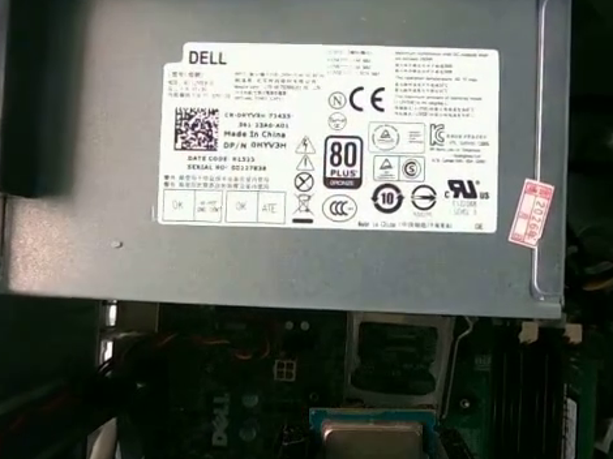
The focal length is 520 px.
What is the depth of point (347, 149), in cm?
11.8
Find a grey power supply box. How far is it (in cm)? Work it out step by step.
Location: (330, 80)
Opposite edges: (35, 121), (565, 144)
Size in pixels = √((565 - 35)² + (144 - 121)²) = 530 px
Real size ≈ 12.2 cm
Depth = focal length × real size / size in pixels = 520 × 12.2 / 530 = 12.0 cm
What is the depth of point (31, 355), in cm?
16.0
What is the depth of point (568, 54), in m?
0.119
